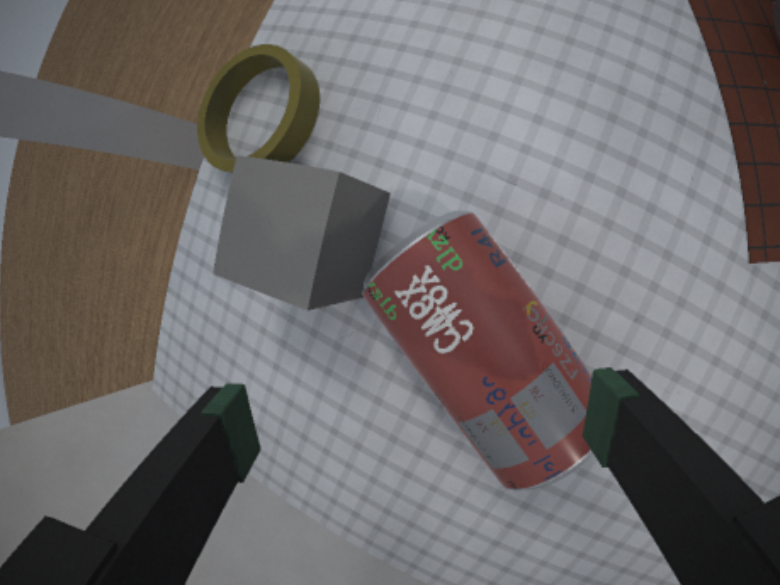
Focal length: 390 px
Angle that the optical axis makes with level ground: 69 degrees
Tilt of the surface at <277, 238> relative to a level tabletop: 0 degrees
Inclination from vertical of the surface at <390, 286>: 71 degrees
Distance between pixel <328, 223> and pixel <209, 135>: 15.3 cm
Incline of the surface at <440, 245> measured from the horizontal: 30 degrees
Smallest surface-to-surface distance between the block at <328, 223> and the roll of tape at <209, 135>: 1.5 cm
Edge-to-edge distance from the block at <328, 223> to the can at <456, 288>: 1.5 cm
